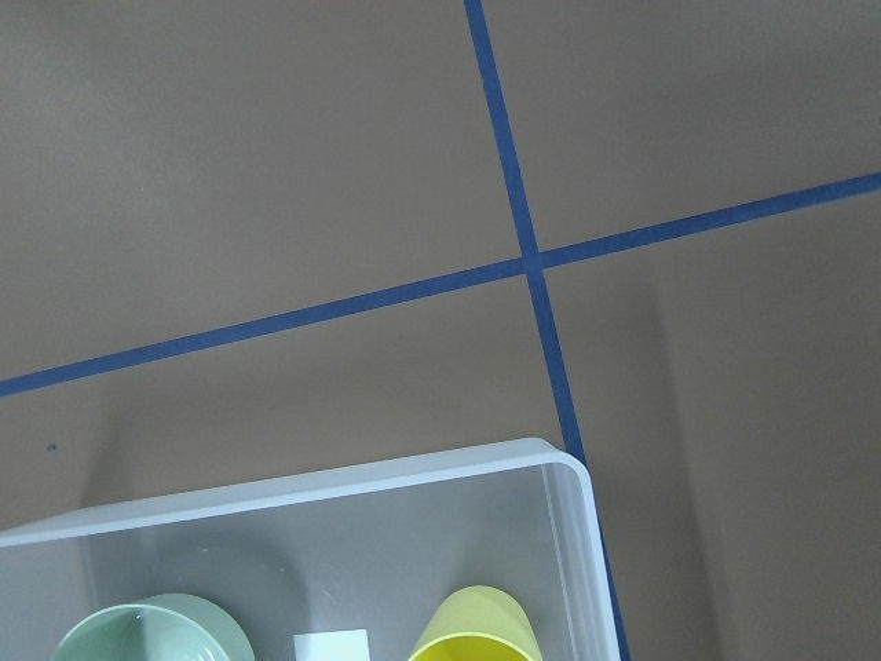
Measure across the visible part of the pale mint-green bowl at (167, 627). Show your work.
Physical span ≈ 8.9 cm
Opposite edges: (75, 627), (238, 627)
Apparent span = 238 - 75 = 163 px
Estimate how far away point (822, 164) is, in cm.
35.9
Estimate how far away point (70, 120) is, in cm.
40.6
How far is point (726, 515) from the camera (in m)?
0.364
